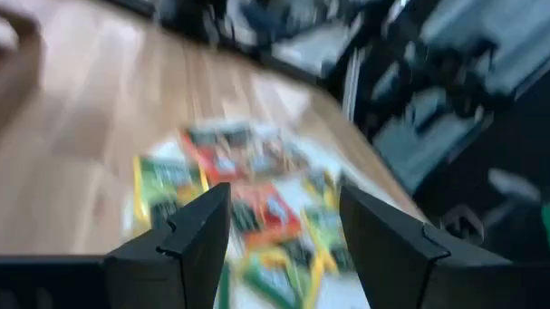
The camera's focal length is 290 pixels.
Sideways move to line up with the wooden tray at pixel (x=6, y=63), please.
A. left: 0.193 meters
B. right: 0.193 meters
A. left: 0.193 meters
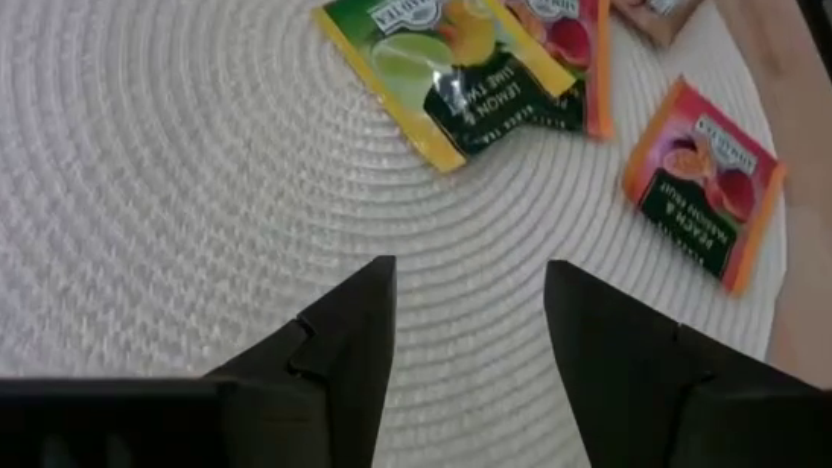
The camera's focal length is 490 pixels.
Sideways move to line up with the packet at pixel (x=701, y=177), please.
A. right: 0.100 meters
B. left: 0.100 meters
A. right: 0.100 meters
